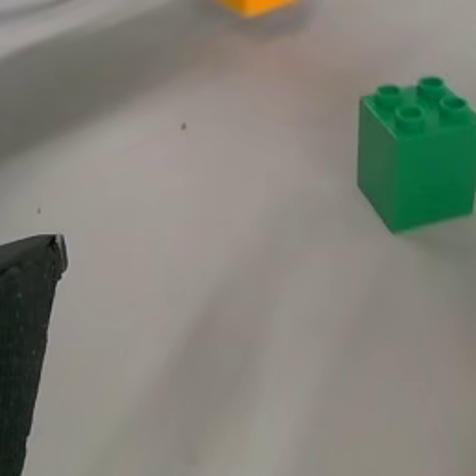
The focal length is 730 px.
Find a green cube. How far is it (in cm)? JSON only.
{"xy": [421, 135], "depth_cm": 22.8}
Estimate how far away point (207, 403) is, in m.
0.19
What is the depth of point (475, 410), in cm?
18.3
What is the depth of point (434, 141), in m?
0.23
